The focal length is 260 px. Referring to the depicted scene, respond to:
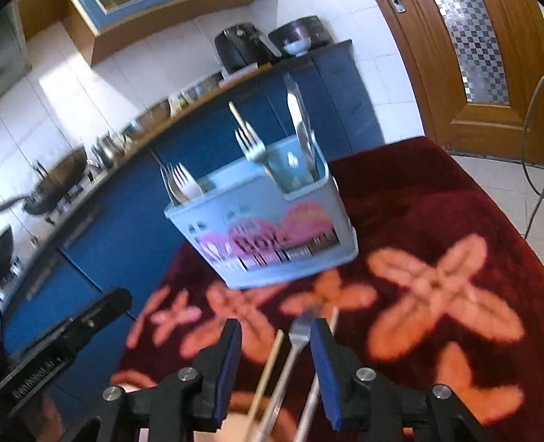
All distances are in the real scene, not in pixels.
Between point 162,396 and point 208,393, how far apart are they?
1.5cm

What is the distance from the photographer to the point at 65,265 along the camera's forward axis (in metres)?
0.542

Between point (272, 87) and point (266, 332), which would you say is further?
point (272, 87)

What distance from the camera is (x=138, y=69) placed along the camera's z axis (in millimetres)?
1024

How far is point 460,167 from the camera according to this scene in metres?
0.327

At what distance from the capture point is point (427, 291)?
20.7 centimetres

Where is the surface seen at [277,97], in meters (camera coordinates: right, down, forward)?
(0.020, -0.497, 0.961)

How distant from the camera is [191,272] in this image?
445 mm

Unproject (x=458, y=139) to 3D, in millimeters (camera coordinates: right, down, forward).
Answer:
(1064, -519, 1174)

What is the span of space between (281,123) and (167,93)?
65.5 centimetres

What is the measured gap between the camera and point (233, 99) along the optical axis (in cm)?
83.8

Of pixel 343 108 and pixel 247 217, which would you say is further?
pixel 343 108

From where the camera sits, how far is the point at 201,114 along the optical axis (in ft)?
2.532

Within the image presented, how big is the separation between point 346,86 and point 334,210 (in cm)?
127.6

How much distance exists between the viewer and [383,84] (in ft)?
4.252

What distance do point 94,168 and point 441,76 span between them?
1751 mm

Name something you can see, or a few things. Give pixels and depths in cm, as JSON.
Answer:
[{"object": "metal utensil", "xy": [308, 407], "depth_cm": 17.2}, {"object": "wooden chopstick", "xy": [267, 371], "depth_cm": 21.6}, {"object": "fork", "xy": [274, 394], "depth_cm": 19.2}]

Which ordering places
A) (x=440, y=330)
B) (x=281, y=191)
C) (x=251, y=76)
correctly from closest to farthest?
(x=440, y=330)
(x=281, y=191)
(x=251, y=76)
